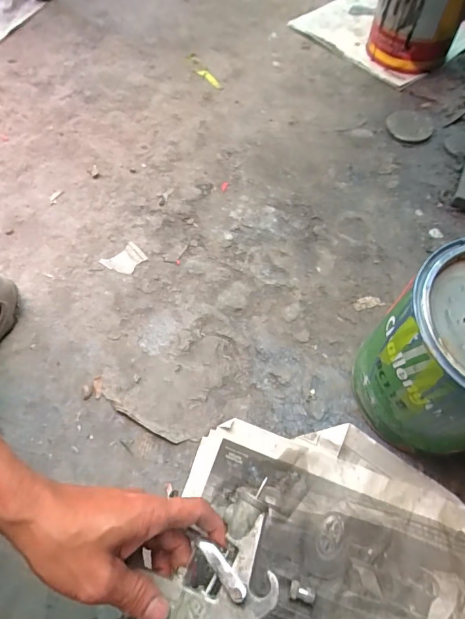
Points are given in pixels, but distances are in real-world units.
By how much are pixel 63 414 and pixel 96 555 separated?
261mm

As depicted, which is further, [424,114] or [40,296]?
[424,114]

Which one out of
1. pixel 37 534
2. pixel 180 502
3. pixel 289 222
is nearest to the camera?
pixel 37 534

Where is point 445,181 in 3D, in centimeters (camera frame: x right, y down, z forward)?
(35.2, -21.1, 66.8)

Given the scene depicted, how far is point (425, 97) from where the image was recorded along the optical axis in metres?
0.800

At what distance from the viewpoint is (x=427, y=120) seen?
750 millimetres

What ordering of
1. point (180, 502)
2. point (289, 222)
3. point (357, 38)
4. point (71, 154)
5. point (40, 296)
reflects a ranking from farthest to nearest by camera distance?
point (357, 38) > point (71, 154) > point (289, 222) > point (40, 296) > point (180, 502)

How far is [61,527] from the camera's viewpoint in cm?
25.7

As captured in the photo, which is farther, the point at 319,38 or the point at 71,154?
the point at 319,38

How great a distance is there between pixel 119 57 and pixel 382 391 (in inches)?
32.67

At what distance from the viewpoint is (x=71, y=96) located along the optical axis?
768 mm

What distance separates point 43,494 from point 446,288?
0.360 metres

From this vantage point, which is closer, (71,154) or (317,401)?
(317,401)

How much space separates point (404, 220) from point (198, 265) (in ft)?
1.106

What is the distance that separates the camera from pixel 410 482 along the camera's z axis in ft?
1.452

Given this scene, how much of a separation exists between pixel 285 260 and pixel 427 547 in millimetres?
385

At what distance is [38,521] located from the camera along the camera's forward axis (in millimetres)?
254

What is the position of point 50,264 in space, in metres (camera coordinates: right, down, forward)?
(-0.266, -0.067, 0.592)

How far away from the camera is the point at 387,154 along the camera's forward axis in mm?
712

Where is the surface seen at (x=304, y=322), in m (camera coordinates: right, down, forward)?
(0.098, 0.018, 0.555)

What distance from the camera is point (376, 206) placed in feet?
2.159

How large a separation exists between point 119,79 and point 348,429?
762 mm

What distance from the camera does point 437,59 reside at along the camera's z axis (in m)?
0.833
